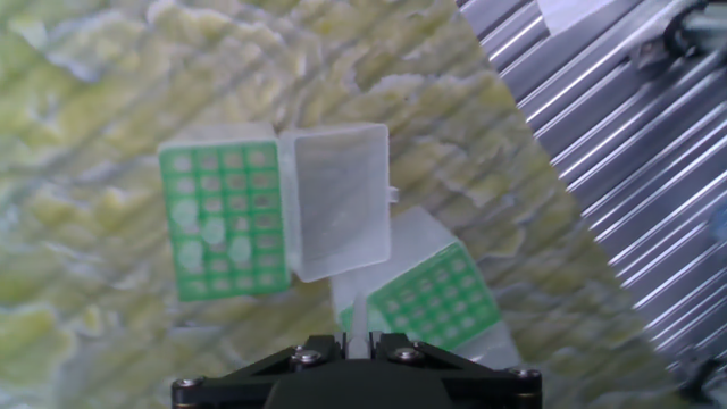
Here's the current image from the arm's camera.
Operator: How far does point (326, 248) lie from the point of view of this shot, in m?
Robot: 0.54
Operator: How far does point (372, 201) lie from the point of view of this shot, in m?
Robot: 0.47
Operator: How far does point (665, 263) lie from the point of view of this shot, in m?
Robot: 0.64
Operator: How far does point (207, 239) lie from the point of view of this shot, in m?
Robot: 0.39
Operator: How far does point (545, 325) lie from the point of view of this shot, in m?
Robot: 0.63
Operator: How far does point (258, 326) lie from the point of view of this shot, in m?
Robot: 0.56
